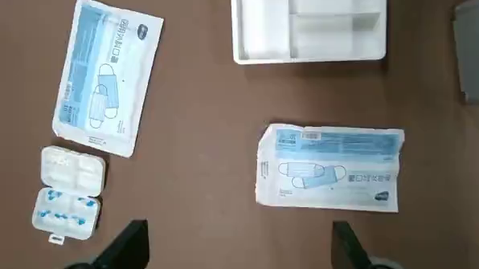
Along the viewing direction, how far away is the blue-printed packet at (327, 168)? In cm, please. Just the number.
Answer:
52.1
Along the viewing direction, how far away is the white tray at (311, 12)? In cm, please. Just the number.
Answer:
50.6
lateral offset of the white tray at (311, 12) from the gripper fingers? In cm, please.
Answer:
8.8 to the right
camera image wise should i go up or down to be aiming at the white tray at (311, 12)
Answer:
up
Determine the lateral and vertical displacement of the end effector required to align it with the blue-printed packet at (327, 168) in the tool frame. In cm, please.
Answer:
11.7 to the right, 6.8 down
